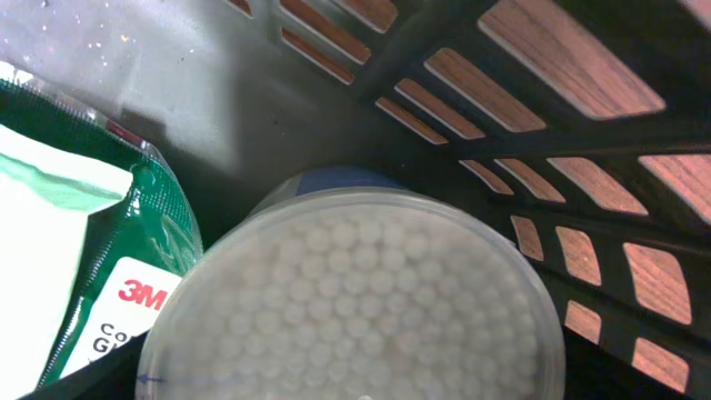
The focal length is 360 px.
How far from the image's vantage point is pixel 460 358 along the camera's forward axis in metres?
0.070

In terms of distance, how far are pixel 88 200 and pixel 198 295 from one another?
9.0 cm

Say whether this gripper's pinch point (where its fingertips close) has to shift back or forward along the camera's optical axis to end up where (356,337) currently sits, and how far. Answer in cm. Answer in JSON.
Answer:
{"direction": "back", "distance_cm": 2.6}

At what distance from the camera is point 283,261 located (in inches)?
2.68

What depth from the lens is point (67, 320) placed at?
0.130 metres

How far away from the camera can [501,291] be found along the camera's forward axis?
0.233 feet

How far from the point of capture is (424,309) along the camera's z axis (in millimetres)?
70

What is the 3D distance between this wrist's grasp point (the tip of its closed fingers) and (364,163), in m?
0.068

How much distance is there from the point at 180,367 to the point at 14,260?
0.107 m

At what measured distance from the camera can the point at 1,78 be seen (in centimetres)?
11.9

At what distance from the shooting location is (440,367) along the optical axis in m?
0.070

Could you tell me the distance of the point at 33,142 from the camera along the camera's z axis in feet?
0.398

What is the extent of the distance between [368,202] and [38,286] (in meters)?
0.134

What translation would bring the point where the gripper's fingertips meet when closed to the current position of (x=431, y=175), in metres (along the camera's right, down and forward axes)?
(0.031, -0.044, 0.053)

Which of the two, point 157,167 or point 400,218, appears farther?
point 157,167

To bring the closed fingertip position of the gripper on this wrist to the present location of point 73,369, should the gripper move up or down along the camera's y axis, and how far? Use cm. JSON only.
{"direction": "down", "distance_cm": 2.9}

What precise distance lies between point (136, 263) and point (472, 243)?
122 millimetres

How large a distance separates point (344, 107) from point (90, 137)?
0.296 ft

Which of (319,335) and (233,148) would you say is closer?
(319,335)

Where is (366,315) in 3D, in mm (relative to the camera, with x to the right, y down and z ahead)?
(2, 22, 69)

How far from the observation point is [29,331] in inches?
5.09

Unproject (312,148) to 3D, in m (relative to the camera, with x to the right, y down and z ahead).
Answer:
(-0.018, -0.020, 0.140)

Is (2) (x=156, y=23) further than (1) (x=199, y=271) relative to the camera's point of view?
Yes

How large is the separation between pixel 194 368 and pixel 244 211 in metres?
0.079

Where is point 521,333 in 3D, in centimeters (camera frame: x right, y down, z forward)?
(3.2, 2.6, 7.1)
